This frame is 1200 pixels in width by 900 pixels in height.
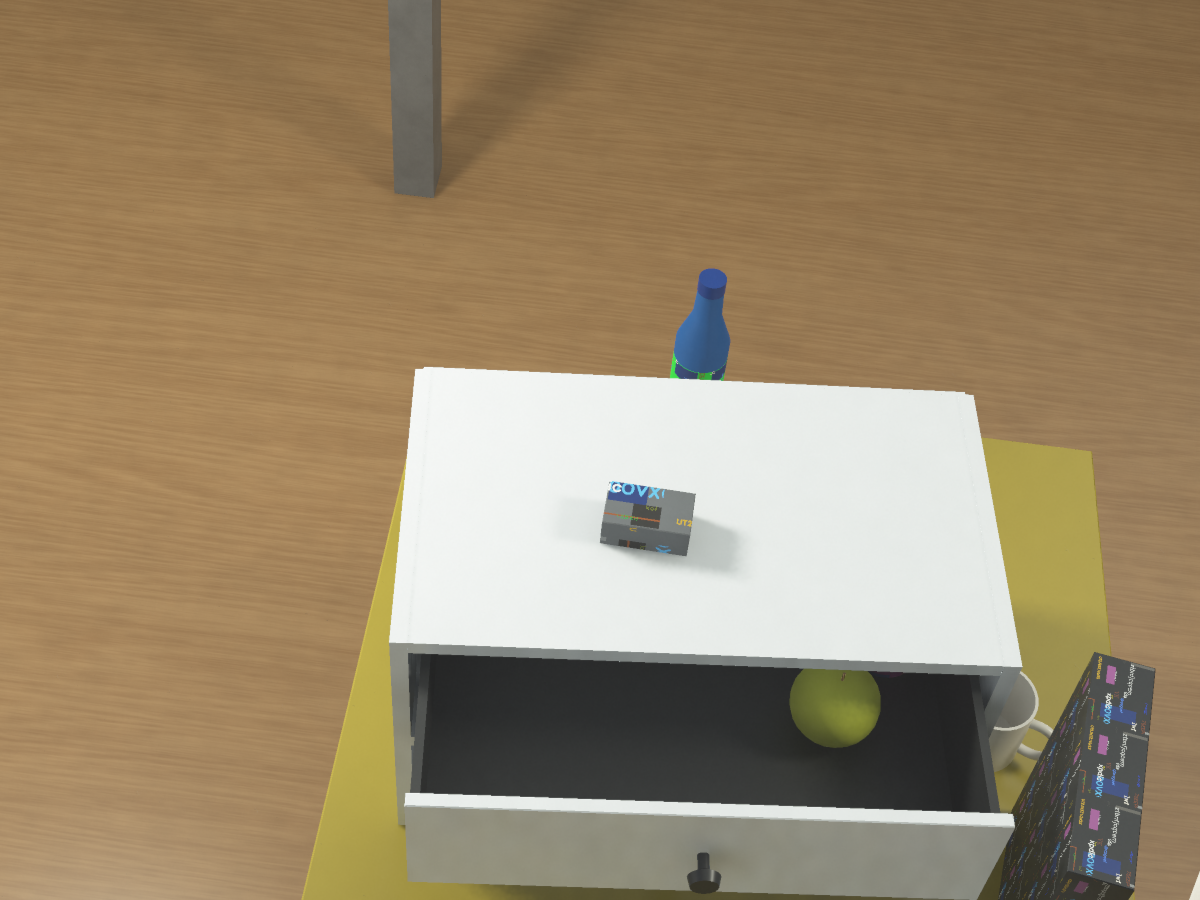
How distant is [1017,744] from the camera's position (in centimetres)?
170.4

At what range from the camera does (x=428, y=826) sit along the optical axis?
4.469ft

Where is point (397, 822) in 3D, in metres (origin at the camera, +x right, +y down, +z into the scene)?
(-0.194, 0.357, 1.654)

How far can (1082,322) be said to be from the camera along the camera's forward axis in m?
3.043

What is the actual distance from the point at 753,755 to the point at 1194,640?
1.330m

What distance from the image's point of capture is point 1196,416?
291.7 cm

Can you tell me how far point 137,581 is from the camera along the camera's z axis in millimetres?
2562

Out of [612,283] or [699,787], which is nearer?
[699,787]

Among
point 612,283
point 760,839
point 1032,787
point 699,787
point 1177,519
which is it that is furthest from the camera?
point 612,283

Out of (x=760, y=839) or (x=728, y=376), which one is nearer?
(x=760, y=839)

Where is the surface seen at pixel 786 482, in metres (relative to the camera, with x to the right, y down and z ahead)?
(0.167, 0.029, 1.546)

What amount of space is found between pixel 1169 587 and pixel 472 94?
1.584 metres

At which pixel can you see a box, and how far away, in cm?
[1085,793], 139.5 cm

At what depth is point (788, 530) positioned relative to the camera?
1512 millimetres

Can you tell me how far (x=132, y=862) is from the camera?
7.475 ft

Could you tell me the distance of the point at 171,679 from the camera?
2.460 m

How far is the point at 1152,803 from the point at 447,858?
4.534 feet

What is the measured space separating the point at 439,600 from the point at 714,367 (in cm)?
56.6
